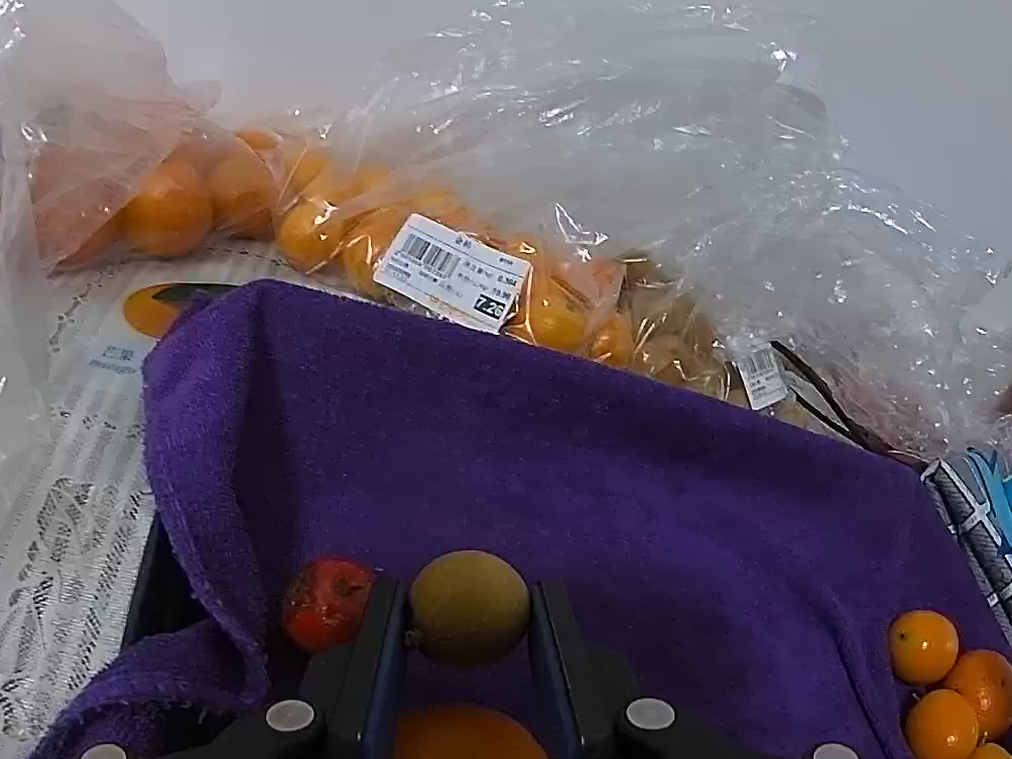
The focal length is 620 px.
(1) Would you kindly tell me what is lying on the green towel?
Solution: The towel is actually purple, and there are small fruits on it.
(2) I'm trying to tell which is farther from the camera, the purple towel at column 579, row 467 or the small brownish-green fruit at column 470, row 608. Answer in JSON.
Solution: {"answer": "purple towel"}
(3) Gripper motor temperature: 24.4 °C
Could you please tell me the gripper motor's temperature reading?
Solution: 24.4 °C
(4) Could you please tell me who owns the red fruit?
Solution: I can't tell from the photo.
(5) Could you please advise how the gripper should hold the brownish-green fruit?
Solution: Gently, to avoid bruising it.
(6) How wide does the hand have to open to take the small brownish-green fruit at column 470, row 608 in mm? Answer in JSON.
Solution: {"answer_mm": 22}
